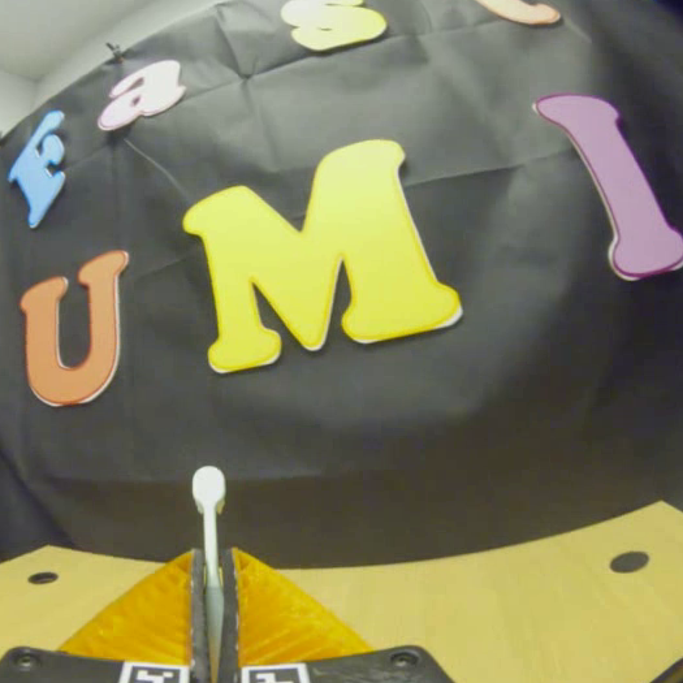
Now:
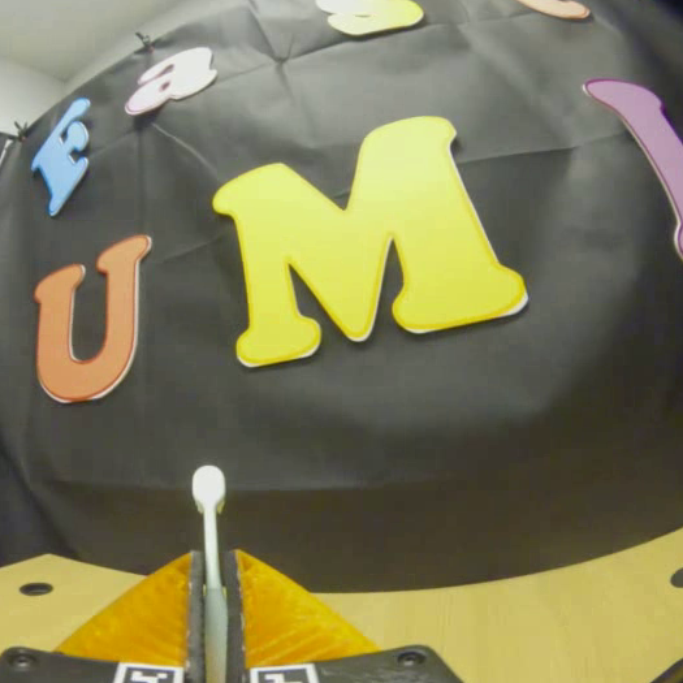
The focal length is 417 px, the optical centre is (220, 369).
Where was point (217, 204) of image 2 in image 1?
[187, 225]
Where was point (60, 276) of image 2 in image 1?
[43, 287]
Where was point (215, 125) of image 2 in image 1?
[183, 144]
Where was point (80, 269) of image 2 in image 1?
[62, 282]
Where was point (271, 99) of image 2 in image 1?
[235, 118]
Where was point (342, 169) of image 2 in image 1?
[300, 192]
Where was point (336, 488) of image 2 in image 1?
[298, 477]
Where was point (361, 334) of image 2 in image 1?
[315, 345]
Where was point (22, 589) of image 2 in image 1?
[30, 579]
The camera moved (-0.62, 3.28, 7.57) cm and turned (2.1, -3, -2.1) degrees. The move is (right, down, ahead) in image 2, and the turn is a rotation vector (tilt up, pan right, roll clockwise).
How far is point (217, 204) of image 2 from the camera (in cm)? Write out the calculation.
In image 1: (187, 225)
Lens distortion: too large to triangulate
Estimated depth ≈ 57.7 cm
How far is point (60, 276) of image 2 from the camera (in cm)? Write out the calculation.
In image 1: (43, 287)
Lens distortion: too large to triangulate
Estimated depth ≈ 78.4 cm
